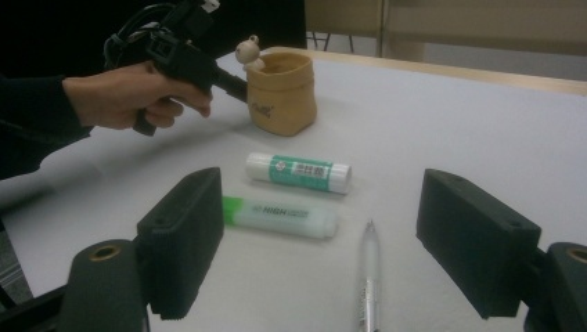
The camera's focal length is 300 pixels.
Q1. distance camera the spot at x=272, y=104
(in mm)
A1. 336 millimetres

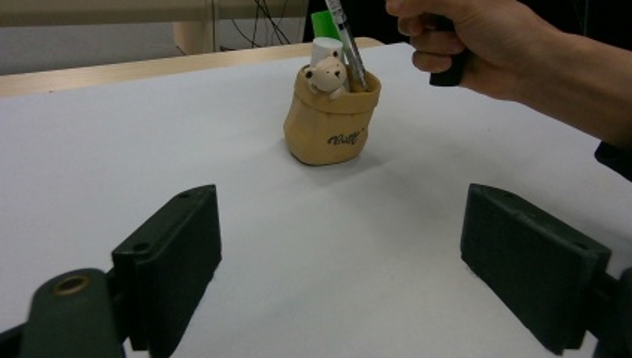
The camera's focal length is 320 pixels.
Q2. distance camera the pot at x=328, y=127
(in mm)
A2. 289 millimetres

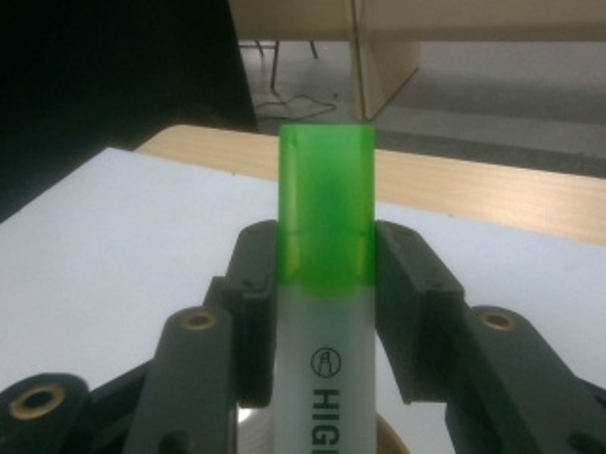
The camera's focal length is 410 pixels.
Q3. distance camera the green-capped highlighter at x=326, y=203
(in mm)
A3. 85 millimetres

